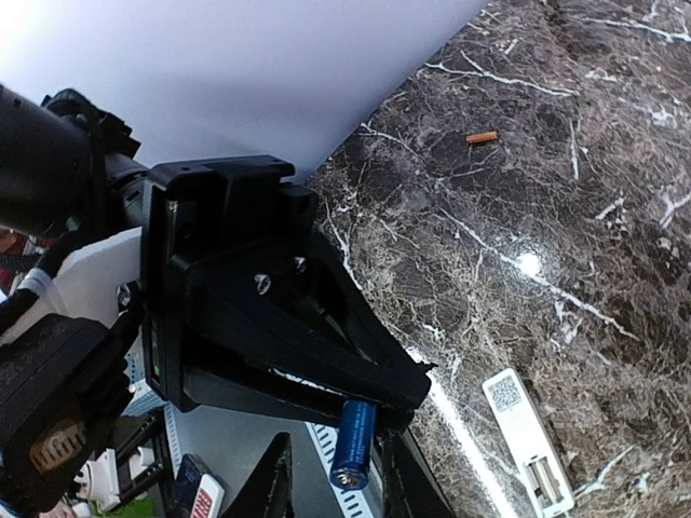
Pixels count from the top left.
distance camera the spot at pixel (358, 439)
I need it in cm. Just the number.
9.3
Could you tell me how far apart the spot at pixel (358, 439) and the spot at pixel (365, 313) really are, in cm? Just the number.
4.9
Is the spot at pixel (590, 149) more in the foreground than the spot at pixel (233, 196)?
No.
